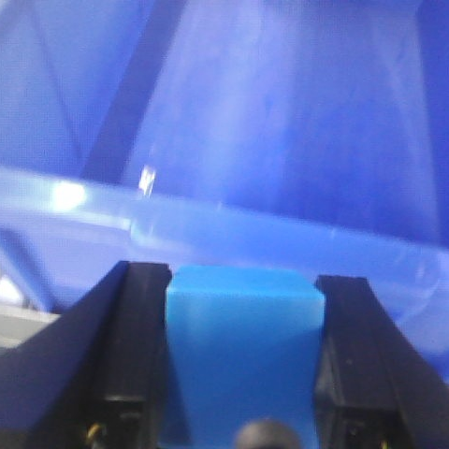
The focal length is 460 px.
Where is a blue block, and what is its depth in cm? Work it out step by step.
Pixel: (244, 326)
Edges: (239, 427), (246, 268)
Apparent size = sqrt((246 - 239)^2 + (427 - 268)^2) = 159 px
Real size: about 3.4 cm
Distance from the camera = focal length * real size / apparent size = 460 * 3.4 / 159 = 9.8 cm
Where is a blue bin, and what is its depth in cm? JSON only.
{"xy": [354, 137], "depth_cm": 44.3}
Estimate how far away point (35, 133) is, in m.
0.298
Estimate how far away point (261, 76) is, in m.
0.480
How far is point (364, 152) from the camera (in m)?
0.434
